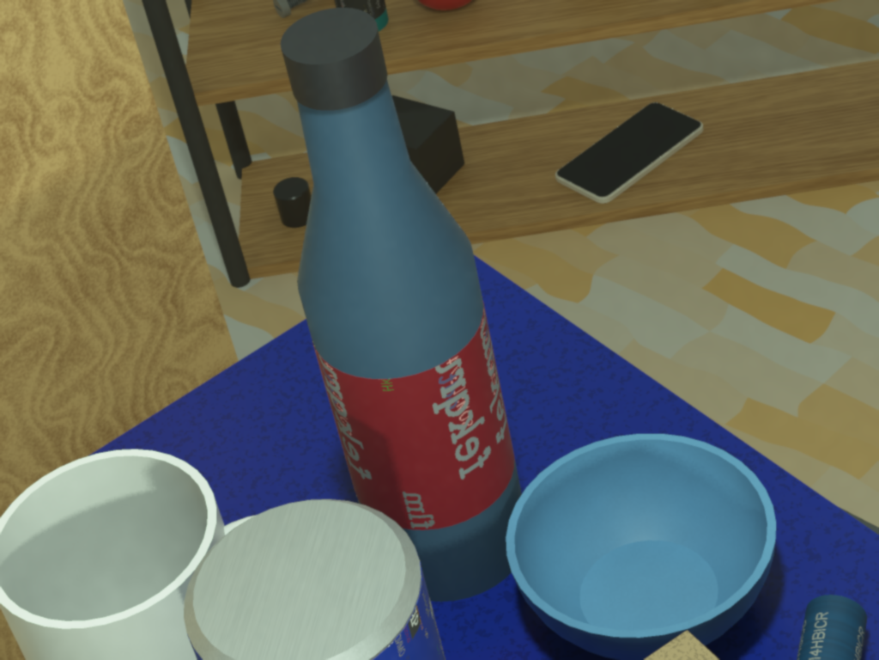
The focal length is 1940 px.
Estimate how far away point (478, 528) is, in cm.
69.9
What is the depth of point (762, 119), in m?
2.068
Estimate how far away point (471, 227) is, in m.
2.014
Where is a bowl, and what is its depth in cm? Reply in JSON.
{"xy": [641, 543], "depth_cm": 72.0}
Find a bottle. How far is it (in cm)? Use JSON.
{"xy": [398, 317], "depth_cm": 62.8}
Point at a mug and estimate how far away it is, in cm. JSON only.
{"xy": [106, 557], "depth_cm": 71.0}
